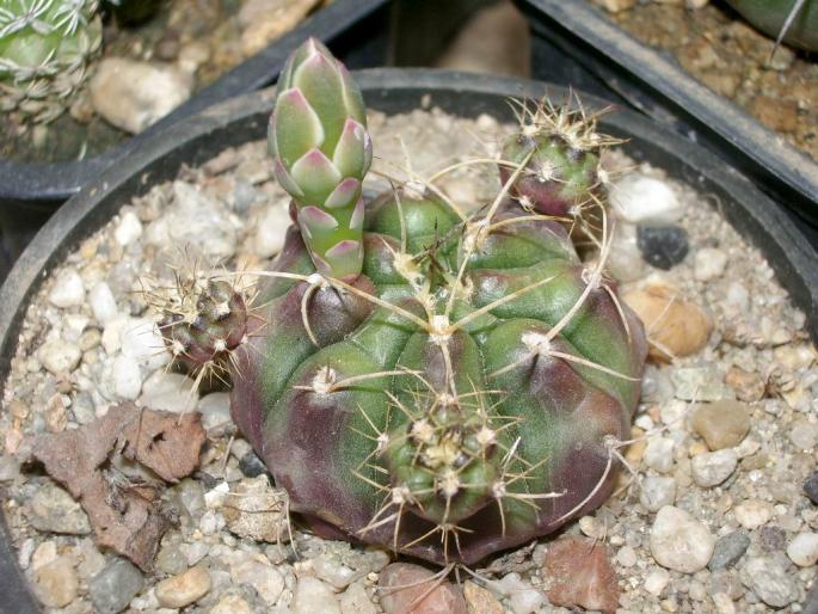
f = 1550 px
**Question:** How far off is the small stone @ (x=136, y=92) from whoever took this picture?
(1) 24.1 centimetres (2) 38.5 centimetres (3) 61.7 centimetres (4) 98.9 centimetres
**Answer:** 1

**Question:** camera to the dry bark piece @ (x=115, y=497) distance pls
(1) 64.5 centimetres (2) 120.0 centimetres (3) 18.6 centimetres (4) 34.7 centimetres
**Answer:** 3

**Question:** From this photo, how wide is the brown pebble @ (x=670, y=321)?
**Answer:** 1.2 centimetres.

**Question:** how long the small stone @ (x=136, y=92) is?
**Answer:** 1.6 centimetres.

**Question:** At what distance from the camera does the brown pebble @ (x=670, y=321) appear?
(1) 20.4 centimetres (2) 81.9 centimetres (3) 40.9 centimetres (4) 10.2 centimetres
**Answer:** 1

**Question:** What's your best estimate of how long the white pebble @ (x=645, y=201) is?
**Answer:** 1.1 centimetres.

